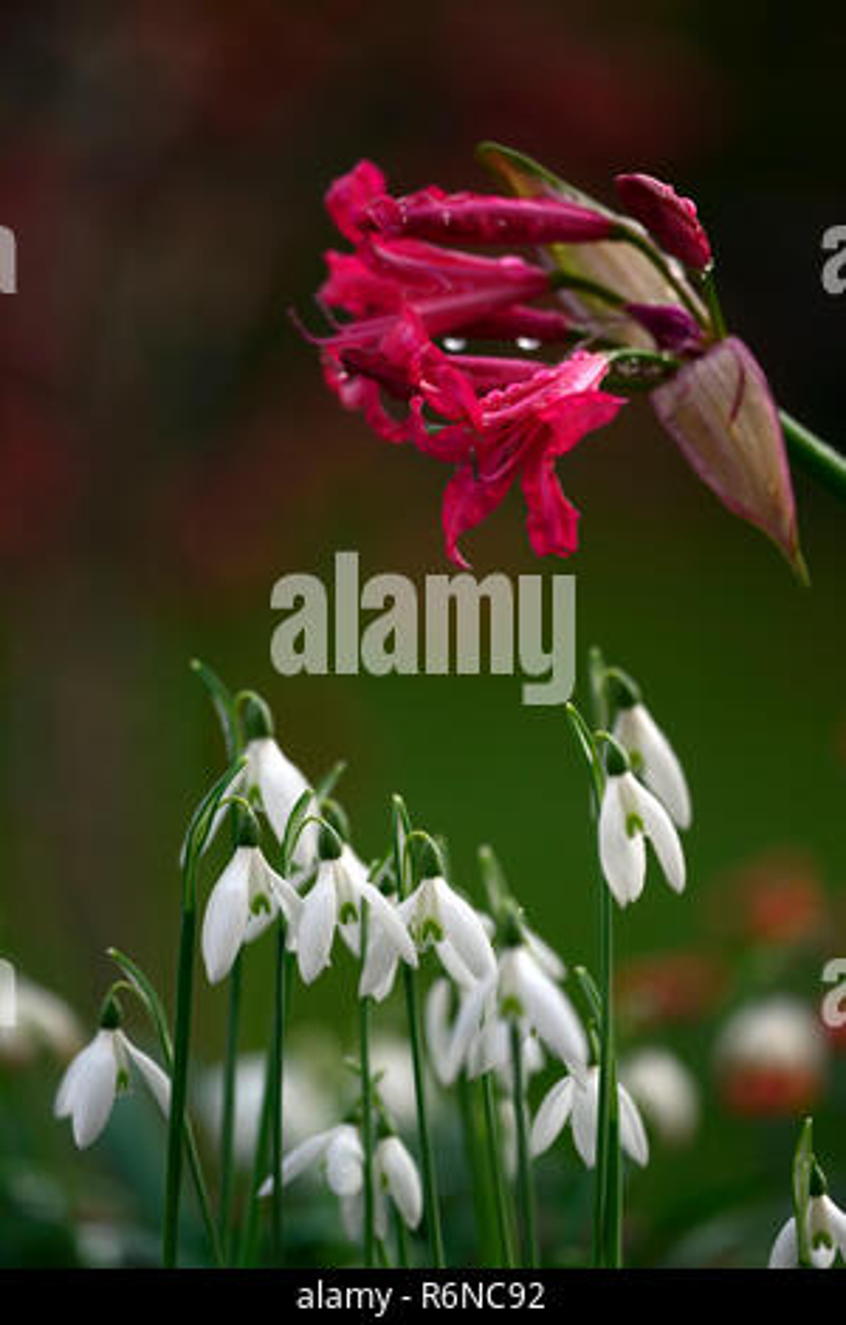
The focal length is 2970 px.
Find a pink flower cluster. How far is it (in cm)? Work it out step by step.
Position in the image: (554, 314)
Edge pixels: (328, 257), (779, 432)
Size in the image = √((779 - 328)² + (432 - 257)²) = 484 px
Real size ≈ 8.2 cm
Depth = focal length × real size / size in the image = 2970 × 8.2 / 484 = 50.3 cm
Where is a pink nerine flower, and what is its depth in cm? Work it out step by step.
Position in the image: (483, 218)
Edge pixels: (356, 212), (613, 224)
Size in the image = √((613 - 356)² + (224 - 212)²) = 257 px
Real size ≈ 4.3 cm
Depth = focal length × real size / size in the image = 2970 × 4.3 / 257 = 49.7 cm
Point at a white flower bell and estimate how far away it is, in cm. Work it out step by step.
Position in the image: (105, 1081)
Edge pixels: (74, 1140), (131, 1041)
Size in the image = √((131 - 74)² + (1140 - 1041)²) = 114 px
Real size ≈ 1.9 cm
Depth = focal length × real size / size in the image = 2970 × 1.9 / 114 = 49.5 cm
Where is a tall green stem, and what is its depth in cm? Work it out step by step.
Position in the image: (415, 1047)
Edge pixels: (399, 799), (438, 1267)
Size in the image = √((438 - 399)² + (1267 - 799)²) = 470 px
Real size ≈ 7.9 cm
Depth = focal length × real size / size in the image = 2970 × 7.9 / 470 = 49.9 cm
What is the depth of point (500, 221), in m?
0.505
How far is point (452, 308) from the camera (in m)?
0.512
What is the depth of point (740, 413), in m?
0.486
